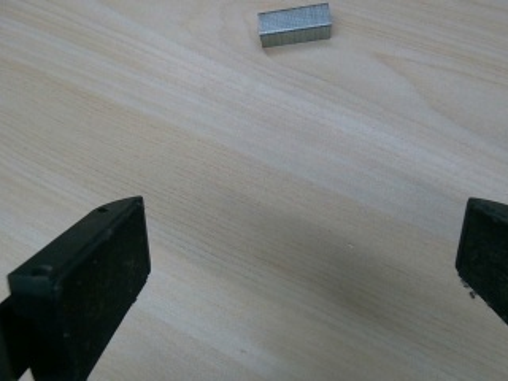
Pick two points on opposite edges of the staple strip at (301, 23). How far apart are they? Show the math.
Physical size ≈ 3.4 cm
Edges: (257, 30), (330, 20)
Size in pixels = √((330 − 257)² + (30 − 20)²) = 74 px
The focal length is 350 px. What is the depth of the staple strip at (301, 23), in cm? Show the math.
Depth = focal length × physical size / size in pixels = 350 × 3.4 / 74 = 16.1 cm
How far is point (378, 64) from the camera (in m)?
0.161
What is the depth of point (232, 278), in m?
0.146
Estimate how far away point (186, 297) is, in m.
0.147
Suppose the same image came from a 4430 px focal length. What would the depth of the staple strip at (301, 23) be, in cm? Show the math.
Depth = focal length × physical size / size in pixels = 4430 × 3.4 / 74 = 203.5 cm
